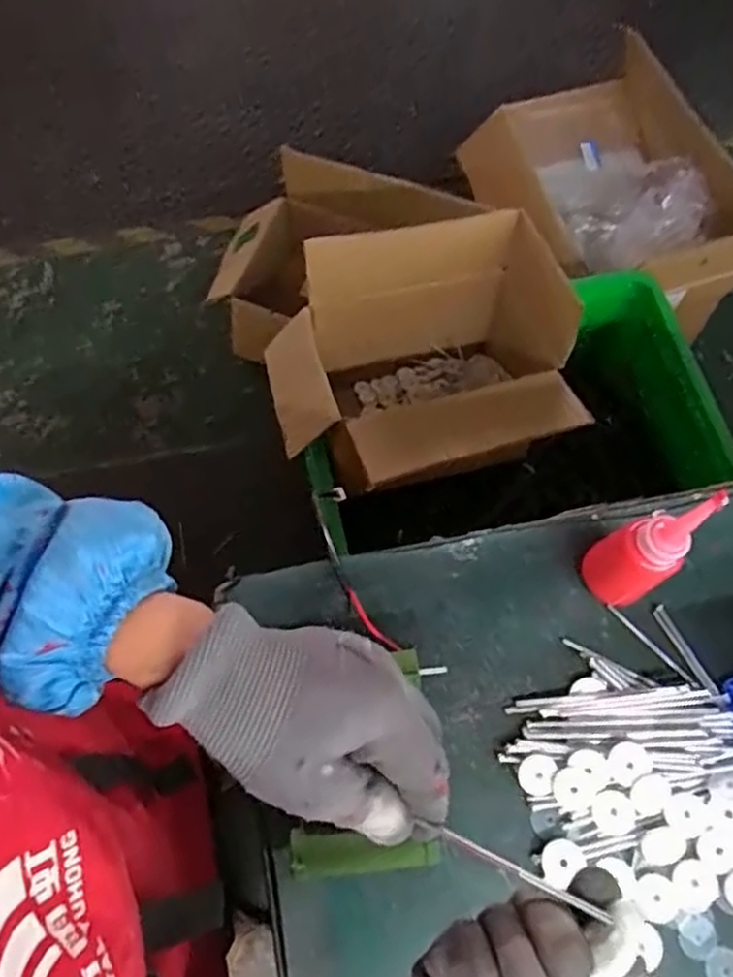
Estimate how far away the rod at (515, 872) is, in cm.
29.8
